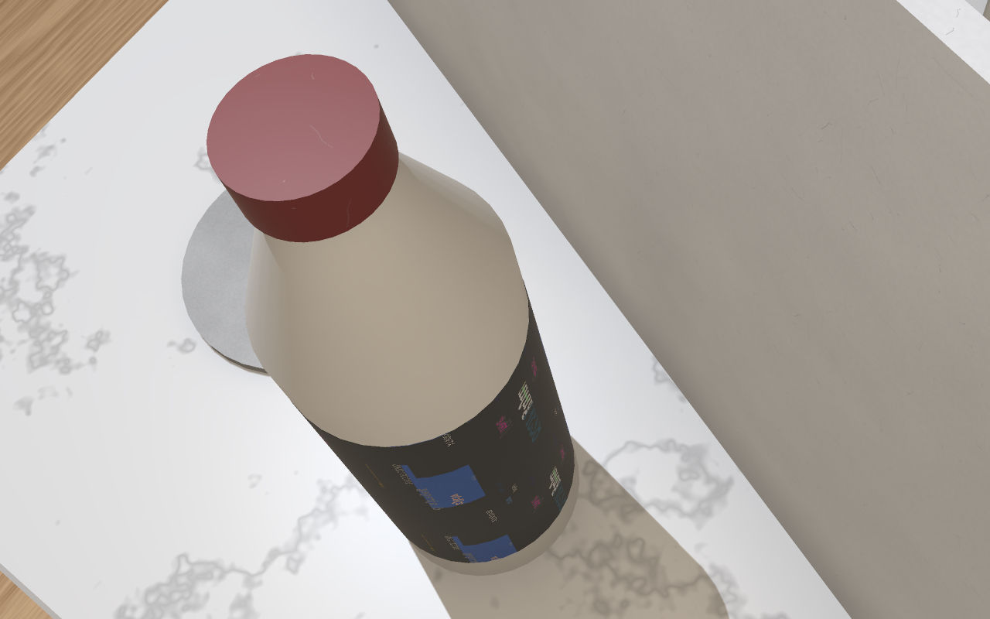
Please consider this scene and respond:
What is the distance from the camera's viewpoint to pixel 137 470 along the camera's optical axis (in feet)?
1.211

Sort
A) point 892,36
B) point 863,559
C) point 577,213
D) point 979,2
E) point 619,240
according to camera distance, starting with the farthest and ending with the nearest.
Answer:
point 979,2
point 577,213
point 619,240
point 863,559
point 892,36

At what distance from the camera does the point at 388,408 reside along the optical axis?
0.221 m

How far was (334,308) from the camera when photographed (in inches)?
8.09

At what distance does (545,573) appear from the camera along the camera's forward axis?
331 mm

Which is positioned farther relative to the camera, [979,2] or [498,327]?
[979,2]

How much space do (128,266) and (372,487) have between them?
0.180 metres

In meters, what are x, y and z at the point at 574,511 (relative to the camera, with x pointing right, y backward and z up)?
(0.024, -0.338, -0.061)

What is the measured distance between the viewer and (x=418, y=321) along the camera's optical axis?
211 mm

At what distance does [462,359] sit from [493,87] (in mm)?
160

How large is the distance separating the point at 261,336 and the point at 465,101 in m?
0.209

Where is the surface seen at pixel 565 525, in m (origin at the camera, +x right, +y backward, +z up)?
(0.021, -0.335, -0.065)

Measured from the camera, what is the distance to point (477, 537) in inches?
11.78

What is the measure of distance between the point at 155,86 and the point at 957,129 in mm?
372

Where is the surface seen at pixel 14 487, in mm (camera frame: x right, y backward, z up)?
(-160, -374, -59)

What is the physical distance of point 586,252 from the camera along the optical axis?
36.5 centimetres

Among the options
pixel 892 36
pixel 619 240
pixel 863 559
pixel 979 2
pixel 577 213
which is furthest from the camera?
pixel 979 2

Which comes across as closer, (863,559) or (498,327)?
(498,327)

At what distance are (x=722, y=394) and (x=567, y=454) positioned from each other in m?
0.046

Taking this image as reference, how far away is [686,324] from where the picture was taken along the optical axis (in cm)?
30.0

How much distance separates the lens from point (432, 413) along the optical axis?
227 mm

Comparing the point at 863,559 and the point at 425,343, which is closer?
the point at 425,343

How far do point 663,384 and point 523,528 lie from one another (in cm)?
7.3
